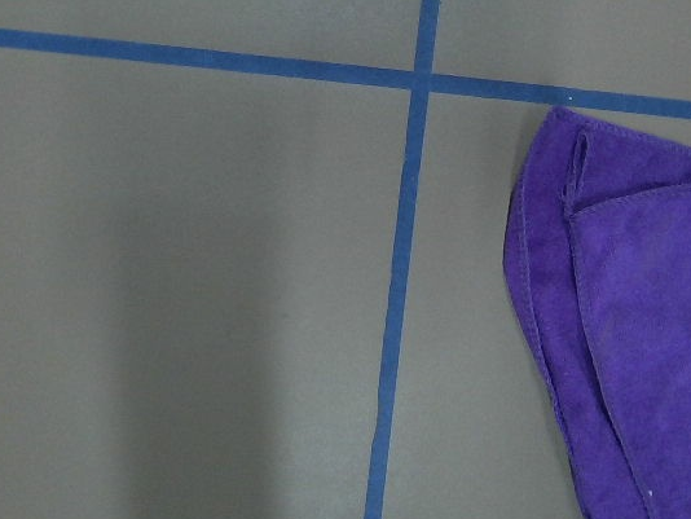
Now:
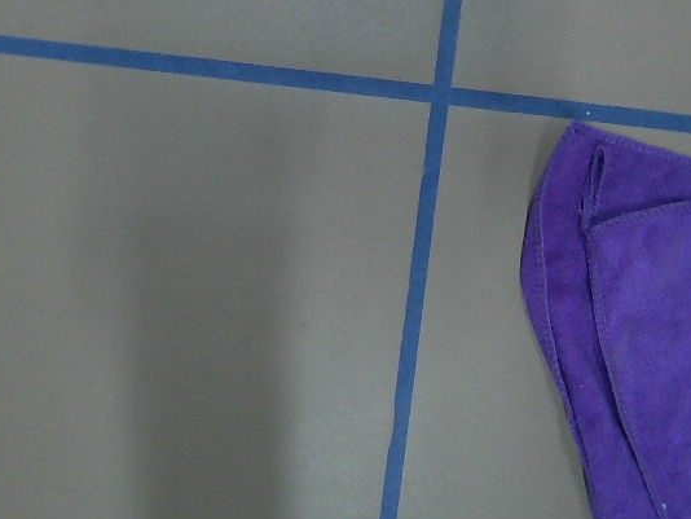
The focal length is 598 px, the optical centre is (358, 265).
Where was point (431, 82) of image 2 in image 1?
[411, 68]
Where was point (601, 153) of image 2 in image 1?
[583, 138]
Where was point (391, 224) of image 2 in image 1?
[372, 213]
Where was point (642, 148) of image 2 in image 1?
[625, 133]
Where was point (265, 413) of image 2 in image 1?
[248, 406]
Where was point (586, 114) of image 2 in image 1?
[568, 99]
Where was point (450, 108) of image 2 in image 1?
[431, 95]
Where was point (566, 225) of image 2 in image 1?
[548, 212]
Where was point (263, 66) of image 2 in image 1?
[240, 54]
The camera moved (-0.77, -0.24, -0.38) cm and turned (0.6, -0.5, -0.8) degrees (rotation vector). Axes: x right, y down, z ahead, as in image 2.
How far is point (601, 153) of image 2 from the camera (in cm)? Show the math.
Match in image 1: (583, 138)
Lens distortion: small
With the camera's turn undone = (583, 138) rotated by (-0.6, 0.5, 0.8) degrees = (590, 147)
Parallax in x = 590 - 601 = -11 px
Pixels from centre = 590 - 358 = 232 px
Depth = (focal length * move right - pixels from centre * move ahead) / parallax = (598 * (-0.77) - 232 * (-0.38)) / (-11) = (-460.46 - (-88.16)) / (-11) = -372.3 / (-11) = 33.8 cm
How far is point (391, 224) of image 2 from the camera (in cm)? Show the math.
Match in image 1: (372, 213)
Lens distortion: small
With the camera's turn undone = (372, 213) rotated by (-0.6, 0.5, 0.8) degrees = (378, 220)
Parallax in x = 378 - 391 = -13 px
Pixels from centre = 378 - 358 = 20 px
Depth = (focal length * move right - pixels from centre * move ahead) / parallax = (598 * (-0.77) - 20 * (-0.38)) / (-13) = (-460.46 - (-7.6)) / (-13) = -452.86 / (-13) = 34.8 cm
